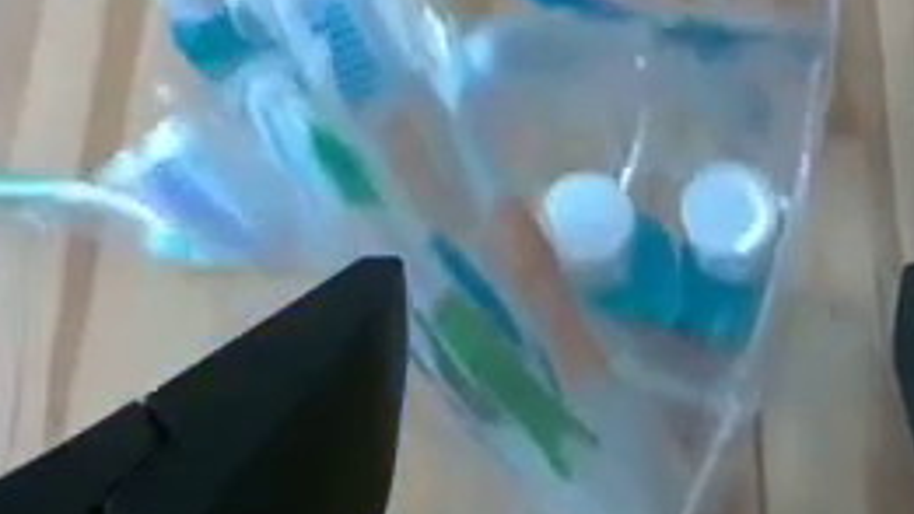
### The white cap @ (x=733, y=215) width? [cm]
2.3 cm

